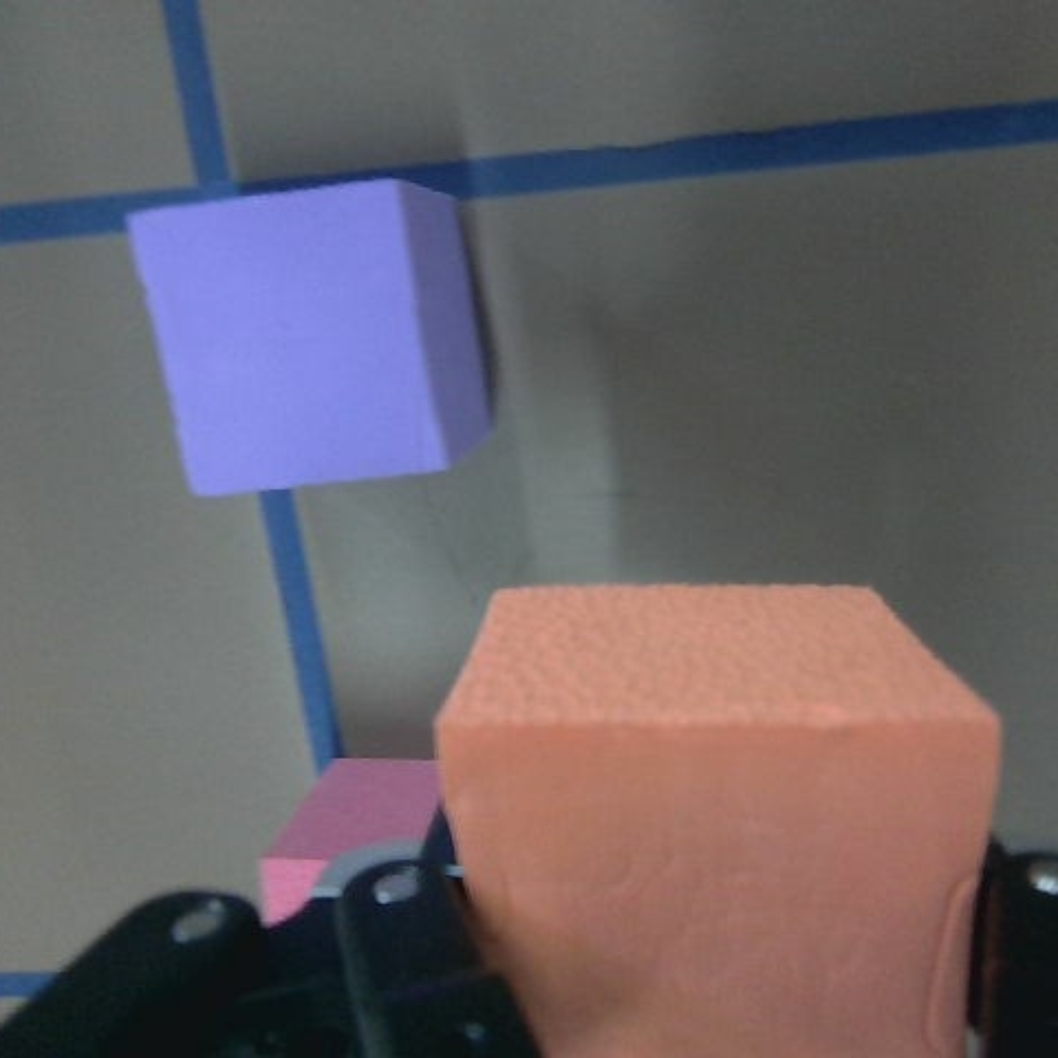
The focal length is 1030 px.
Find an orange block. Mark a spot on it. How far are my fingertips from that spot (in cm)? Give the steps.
Where the fingertips would meet: at (696, 776), depth ≈ 15.9 cm
Orange block: at (719, 794), depth ≈ 10.7 cm
Ahead = object depth - fingertip depth = 10.7 - 15.9 = -5.2 cm
Right of the fingertips ≈ -0.1 cm
Down from the fingertips ≈ -1.1 cm
Total distance = √(ahead² + right² + down²) = √((-5.2)² + (-0.1)² + (-1.1)²) = 5.3 cm
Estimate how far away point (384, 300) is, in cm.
21.5
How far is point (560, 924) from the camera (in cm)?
11.1
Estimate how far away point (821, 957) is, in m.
0.11
